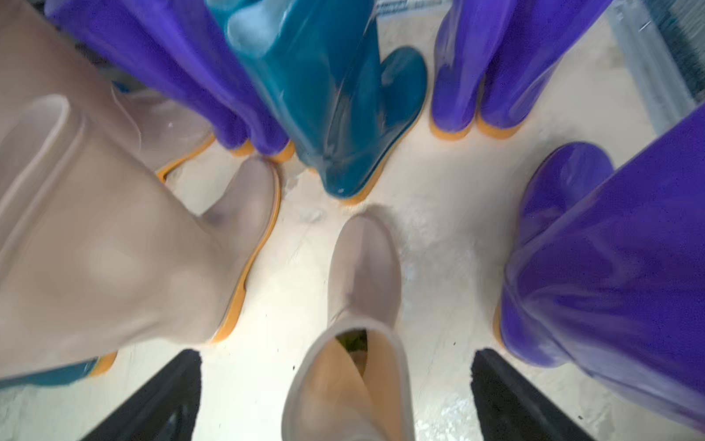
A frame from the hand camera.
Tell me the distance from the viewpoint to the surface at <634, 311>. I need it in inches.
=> 6 in.
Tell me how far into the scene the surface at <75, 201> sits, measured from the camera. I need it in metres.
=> 0.19 m.
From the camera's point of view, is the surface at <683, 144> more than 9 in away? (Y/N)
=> N.
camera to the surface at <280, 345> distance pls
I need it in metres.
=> 0.37 m.
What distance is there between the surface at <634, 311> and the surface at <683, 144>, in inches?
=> 3 in.
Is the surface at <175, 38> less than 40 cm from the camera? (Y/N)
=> Y.
